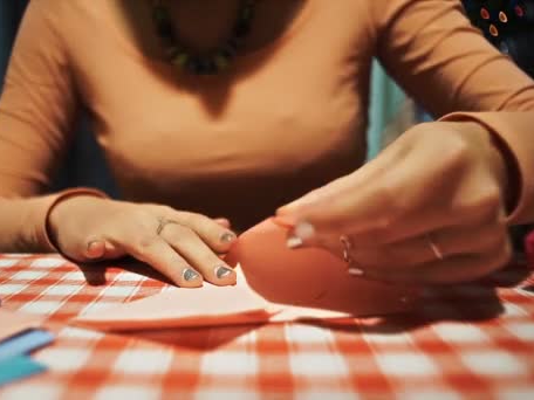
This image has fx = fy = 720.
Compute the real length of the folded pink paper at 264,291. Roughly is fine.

0.24 metres

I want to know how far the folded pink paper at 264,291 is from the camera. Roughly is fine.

0.51 metres

